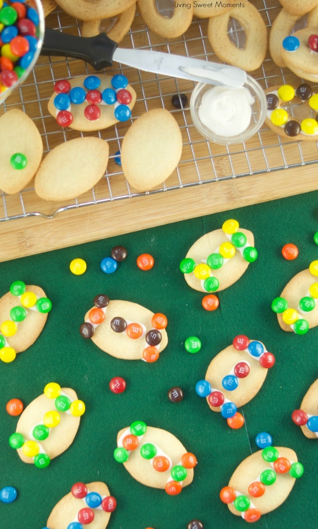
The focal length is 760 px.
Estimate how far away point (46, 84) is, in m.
0.645
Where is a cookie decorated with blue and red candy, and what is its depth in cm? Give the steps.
Location: (92, 102)
Opposite edges: (47, 107), (135, 97)
Apparent size = sqrt((135 - 47)^2 + (107 - 97)^2) = 89 px
True size: about 7.1 cm
Depth = focal length * true size / apparent size = 760 * 7.1 / 89 = 60.6 cm
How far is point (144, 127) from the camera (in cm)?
61.6
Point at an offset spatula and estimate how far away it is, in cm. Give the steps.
Location: (139, 59)
Opposite edges: (44, 40), (245, 79)
Apparent size = sqrt((245 - 44)^2 + (79 - 40)^2) = 205 px
True size: about 16.1 cm
Depth = focal length * true size / apparent size = 760 * 16.1 / 205 = 59.7 cm
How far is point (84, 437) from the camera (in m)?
0.654
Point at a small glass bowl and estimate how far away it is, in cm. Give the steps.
Location: (254, 117)
Opposite edges: (191, 117), (266, 109)
Apparent size = sqrt((266 - 191)^2 + (117 - 109)^2) = 75 px
True size: about 6.1 cm
Depth = focal length * true size / apparent size = 760 * 6.1 / 75 = 61.8 cm
